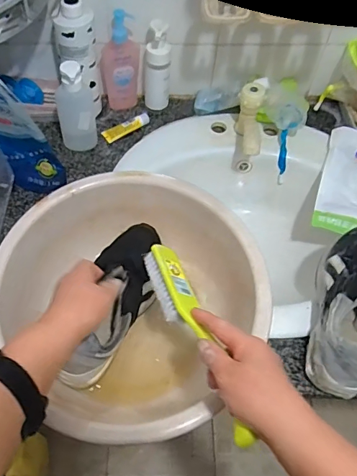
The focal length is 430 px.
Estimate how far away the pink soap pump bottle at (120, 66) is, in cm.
79.4
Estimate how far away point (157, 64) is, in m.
0.762
